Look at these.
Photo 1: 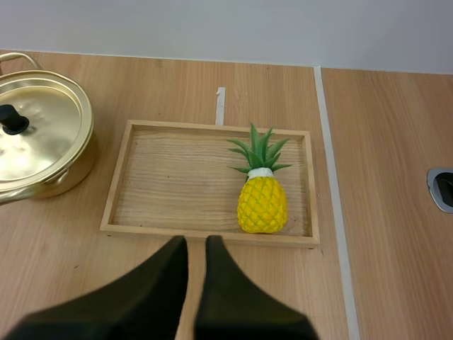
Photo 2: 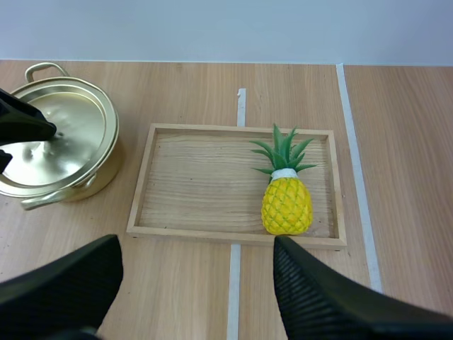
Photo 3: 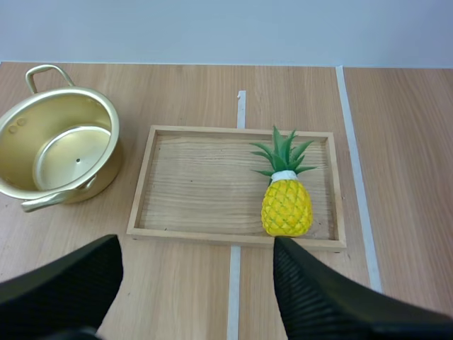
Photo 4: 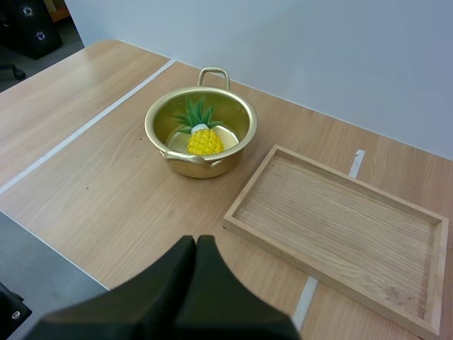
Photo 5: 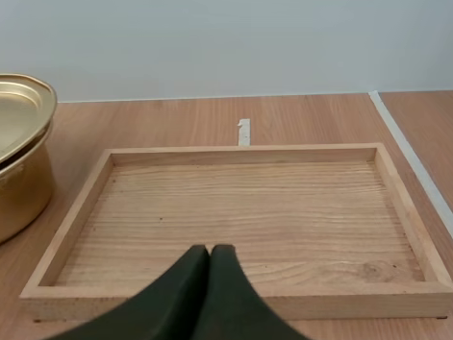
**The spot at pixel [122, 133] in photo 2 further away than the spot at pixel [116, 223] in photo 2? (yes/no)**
yes

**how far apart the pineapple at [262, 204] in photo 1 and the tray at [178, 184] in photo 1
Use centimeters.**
It comes to 12.5 cm.

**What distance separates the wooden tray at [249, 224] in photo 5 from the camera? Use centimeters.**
It's 28.9 cm away.

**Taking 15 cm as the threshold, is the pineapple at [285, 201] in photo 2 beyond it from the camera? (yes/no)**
yes

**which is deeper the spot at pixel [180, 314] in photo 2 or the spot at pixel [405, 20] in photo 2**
The spot at pixel [405, 20] in photo 2, it's more distant.

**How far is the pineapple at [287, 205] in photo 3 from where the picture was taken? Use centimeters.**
Around 29.5 cm.

